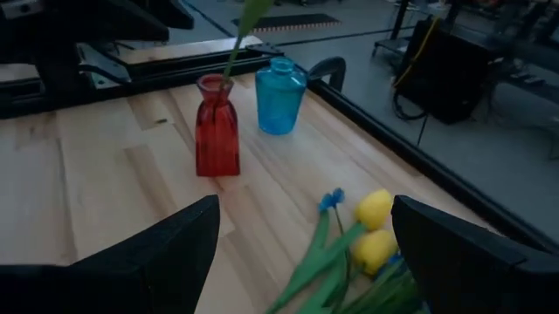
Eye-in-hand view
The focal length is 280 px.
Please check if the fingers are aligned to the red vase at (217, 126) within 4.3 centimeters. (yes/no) No.
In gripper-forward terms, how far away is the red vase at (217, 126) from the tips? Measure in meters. Approximately 0.20 meters.
